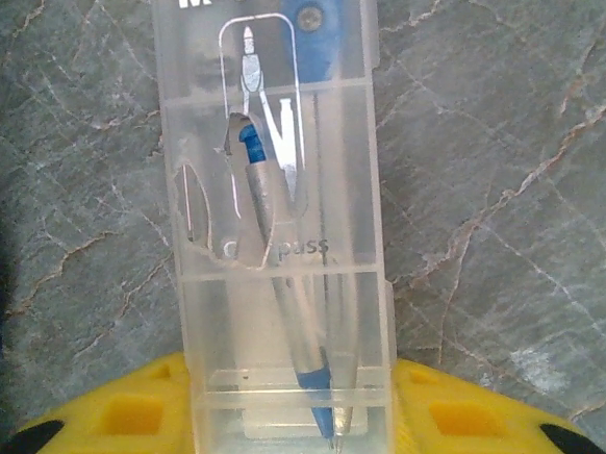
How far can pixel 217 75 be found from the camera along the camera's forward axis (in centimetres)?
8.0

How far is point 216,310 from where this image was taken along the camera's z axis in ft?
0.27

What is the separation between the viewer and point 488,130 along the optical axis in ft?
0.29

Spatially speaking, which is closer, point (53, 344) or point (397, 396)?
point (397, 396)

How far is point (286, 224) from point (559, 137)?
0.06 meters

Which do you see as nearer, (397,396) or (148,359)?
(397,396)

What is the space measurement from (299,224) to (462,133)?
0.04 metres

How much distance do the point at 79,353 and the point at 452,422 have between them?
8.9 centimetres

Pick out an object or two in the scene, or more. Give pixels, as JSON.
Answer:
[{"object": "clear plastic compass case", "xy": [275, 187]}]

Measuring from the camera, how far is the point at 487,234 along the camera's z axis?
3.56 inches

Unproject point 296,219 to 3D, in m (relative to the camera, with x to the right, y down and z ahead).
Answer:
(-0.001, -0.002, 0.080)

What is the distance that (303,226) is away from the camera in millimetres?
80

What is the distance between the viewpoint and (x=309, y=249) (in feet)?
0.26

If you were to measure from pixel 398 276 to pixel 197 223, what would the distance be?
0.05m

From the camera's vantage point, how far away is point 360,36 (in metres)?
0.08

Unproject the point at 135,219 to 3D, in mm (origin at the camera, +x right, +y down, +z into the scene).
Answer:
(-41, -2, 99)

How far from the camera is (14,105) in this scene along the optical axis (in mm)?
100

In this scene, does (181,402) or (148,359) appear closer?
(181,402)
